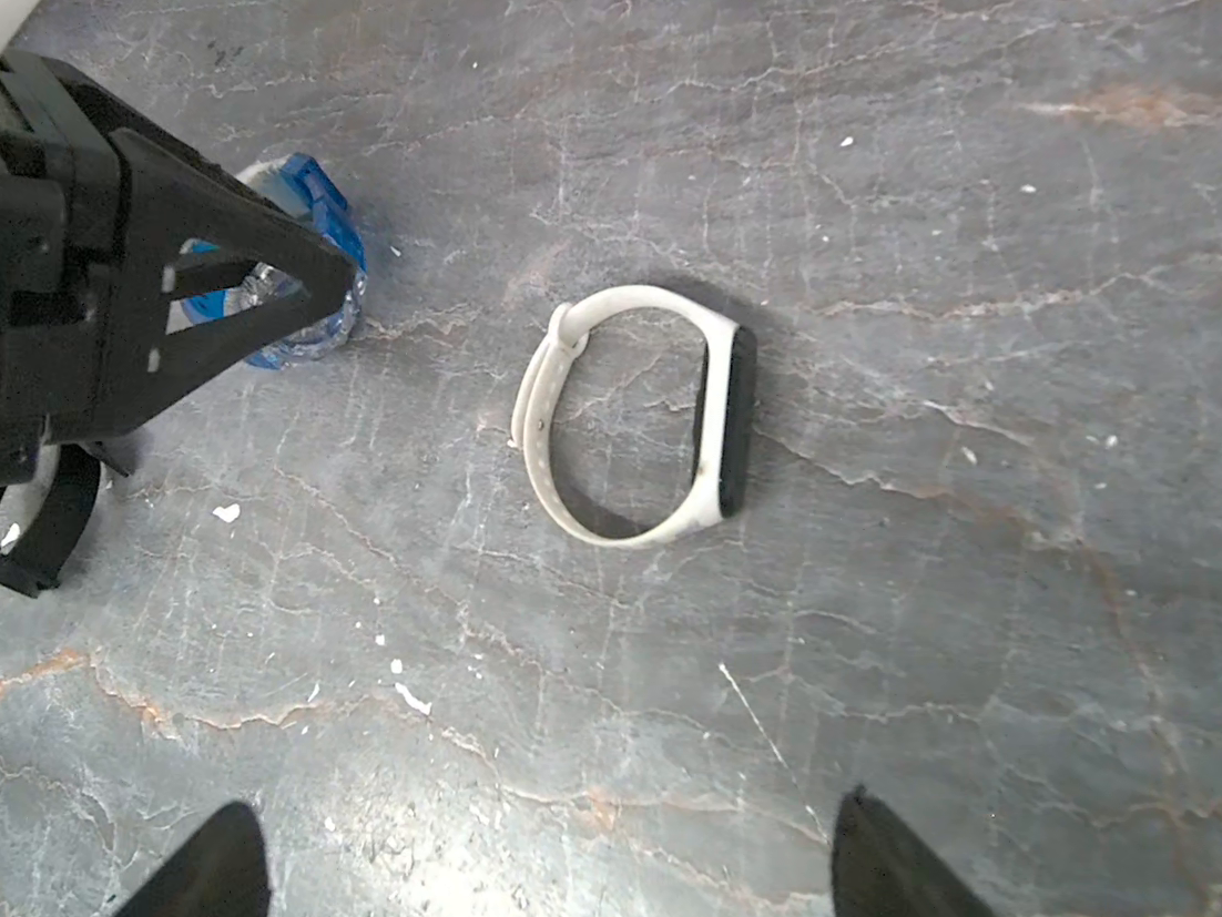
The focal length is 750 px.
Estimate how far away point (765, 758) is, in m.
0.176
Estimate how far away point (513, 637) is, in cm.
20.9
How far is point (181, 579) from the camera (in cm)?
26.4
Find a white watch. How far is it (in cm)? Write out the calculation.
Location: (733, 352)
Edges: (514, 407), (750, 426)
Span in the image = sqrt((750 - 514)^2 + (426 - 407)^2) = 237 px
True span: about 6.4 cm
Distance = focal length * true span / span in the image = 750 * 6.4 / 237 = 20.3 cm
